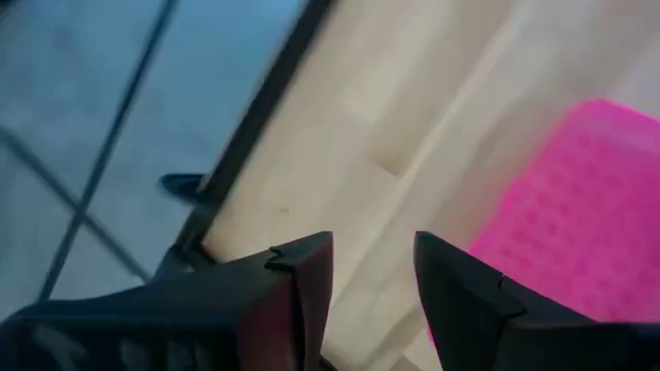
Query: The surface at (153, 145) — depth?
A. 27 cm
B. 49 cm
C. 157 cm
D. 88 cm
Result: C. 157 cm
Query: Please compute the straight-line distance between the surface at (457, 175) and the surface at (467, 76).
A. 27 cm
B. 9 cm
C. 15 cm
Result: B. 9 cm
Query: Distance between the lid seen at (578, 237) and the surface at (105, 241) please
A. 127 cm
B. 197 cm
Result: B. 197 cm
Query: How long would a straight line from the surface at (153, 145) to the surface at (432, 32) be?
A. 296 cm
B. 158 cm
Result: B. 158 cm
Query: What is the distance between the surface at (102, 274) and the surface at (355, 239), measured point to point?
A. 186 cm
B. 372 cm
C. 263 cm
D. 527 cm
Result: A. 186 cm
Query: From the camera, how far is the lid seen at (578, 237)?
A. 14 cm
B. 26 cm
Result: B. 26 cm
Query: Judge whether the surface at (105, 241) lies more than 300 cm away from the camera.
A. Yes
B. No
Result: B. No
Query: How far away does the surface at (102, 274) sit from the point where this was shot?
A. 78 cm
B. 169 cm
Result: B. 169 cm
